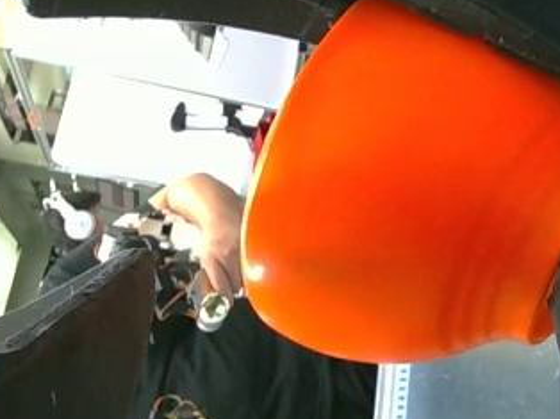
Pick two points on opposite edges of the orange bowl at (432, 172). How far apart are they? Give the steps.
Real size ≈ 7.6 cm
Opposite edges: (368, 360), (499, 54)
Size in pixels = √((499 - 368)² + (360 - 54)²) = 333 px
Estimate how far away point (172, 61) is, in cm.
245.4
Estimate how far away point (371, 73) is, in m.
0.138
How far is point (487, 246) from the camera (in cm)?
14.2
